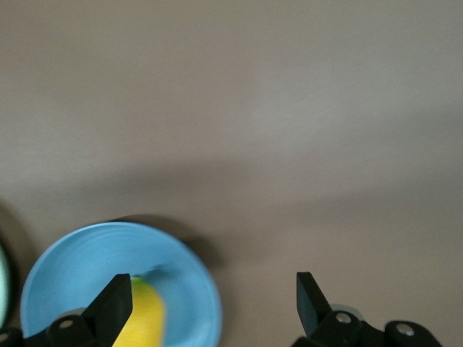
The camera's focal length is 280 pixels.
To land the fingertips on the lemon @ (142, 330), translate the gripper 71 mm to the left, 90 mm down and 77 mm forward.
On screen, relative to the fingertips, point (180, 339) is lower.
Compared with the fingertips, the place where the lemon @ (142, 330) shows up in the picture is lower.
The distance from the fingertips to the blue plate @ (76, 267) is 207 mm.
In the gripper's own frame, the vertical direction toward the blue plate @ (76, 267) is down.
